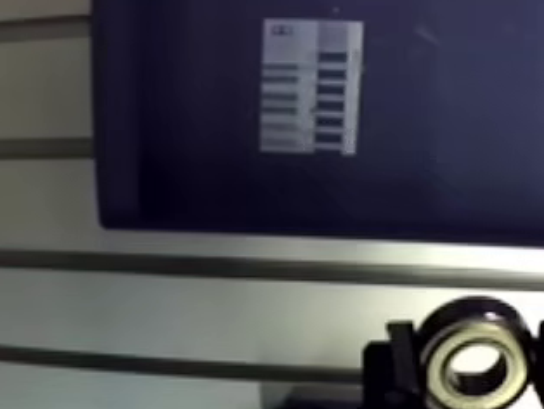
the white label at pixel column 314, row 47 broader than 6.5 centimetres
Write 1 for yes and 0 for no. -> 0
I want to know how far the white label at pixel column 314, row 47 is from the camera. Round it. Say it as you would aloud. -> Twenty-three centimetres
